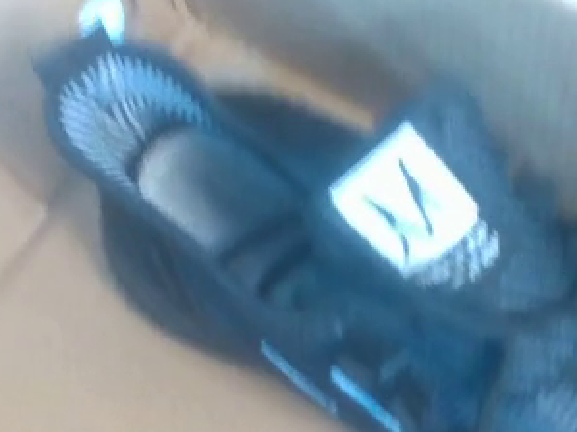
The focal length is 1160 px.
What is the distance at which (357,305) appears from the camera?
317 millimetres

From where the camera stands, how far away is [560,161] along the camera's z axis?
0.332m

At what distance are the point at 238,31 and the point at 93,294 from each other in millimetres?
104

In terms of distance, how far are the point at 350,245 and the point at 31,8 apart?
12.0 centimetres

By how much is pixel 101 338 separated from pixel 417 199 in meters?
0.158

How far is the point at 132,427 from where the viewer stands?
394 mm

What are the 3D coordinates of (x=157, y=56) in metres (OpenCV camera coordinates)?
(-0.037, -0.045, 0.331)

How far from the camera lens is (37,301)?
410mm

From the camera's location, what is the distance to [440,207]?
0.291 meters

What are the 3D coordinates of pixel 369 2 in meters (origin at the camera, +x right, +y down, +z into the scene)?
(0.023, -0.060, 0.331)

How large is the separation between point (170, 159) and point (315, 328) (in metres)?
0.066

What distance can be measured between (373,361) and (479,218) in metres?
0.053

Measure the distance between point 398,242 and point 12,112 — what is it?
5.29 inches

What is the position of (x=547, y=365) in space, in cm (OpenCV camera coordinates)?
(6.9, 4.0, 30.8)

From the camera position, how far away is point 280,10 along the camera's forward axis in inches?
14.54

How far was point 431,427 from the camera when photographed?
0.319m

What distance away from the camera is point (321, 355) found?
32.4 centimetres

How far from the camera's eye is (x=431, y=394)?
317mm
